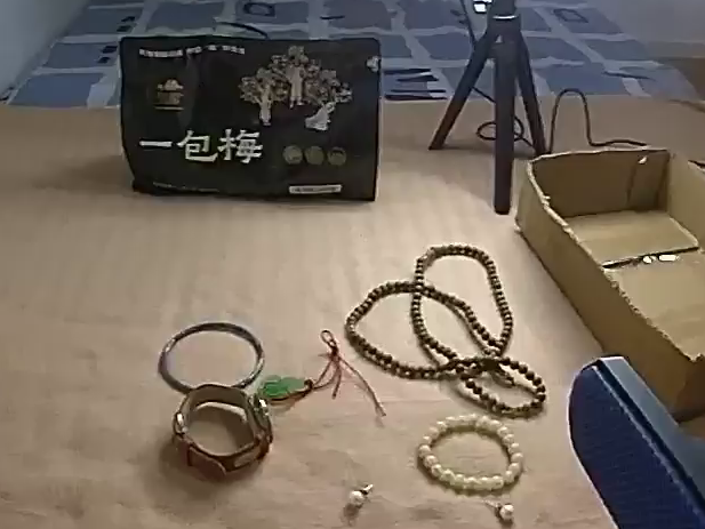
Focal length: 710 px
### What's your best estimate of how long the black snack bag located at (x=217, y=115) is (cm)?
23.2 centimetres

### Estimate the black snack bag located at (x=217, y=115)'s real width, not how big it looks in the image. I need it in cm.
14.3 centimetres

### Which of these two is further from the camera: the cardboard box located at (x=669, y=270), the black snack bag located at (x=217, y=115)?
the black snack bag

